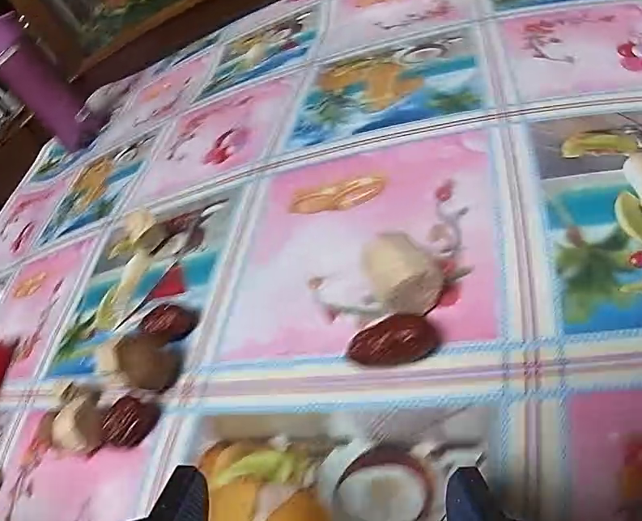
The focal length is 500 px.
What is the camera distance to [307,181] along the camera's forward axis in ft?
0.90

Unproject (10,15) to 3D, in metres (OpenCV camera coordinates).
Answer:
(-0.369, -0.317, 0.469)

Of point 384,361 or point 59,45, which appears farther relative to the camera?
point 59,45

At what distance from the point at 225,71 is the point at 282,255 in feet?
1.08

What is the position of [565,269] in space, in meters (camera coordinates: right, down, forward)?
(0.090, 0.001, 0.168)

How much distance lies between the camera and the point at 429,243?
0.677ft

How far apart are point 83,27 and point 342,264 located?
156.9cm

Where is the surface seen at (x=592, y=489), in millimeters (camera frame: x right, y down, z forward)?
(78, 62, 115)

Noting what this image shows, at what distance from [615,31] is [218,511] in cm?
35.2

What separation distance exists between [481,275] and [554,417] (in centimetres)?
6.5

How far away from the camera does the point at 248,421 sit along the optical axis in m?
0.18

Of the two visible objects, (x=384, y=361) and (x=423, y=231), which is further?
(x=423, y=231)

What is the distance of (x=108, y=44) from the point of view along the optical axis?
1.35m

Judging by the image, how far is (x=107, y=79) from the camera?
4.588 ft

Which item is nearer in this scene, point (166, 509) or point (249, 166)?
point (166, 509)

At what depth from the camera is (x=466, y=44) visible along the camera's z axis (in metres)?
0.32

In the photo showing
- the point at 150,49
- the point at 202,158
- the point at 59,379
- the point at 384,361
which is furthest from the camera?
the point at 150,49

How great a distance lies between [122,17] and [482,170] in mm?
1447

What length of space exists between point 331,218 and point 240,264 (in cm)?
5.2

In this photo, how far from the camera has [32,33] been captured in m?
1.25

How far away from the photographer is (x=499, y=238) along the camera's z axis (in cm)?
19.2

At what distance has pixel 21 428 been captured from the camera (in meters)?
0.25

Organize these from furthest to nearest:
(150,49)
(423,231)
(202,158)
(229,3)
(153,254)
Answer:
(150,49) > (229,3) > (202,158) > (153,254) > (423,231)
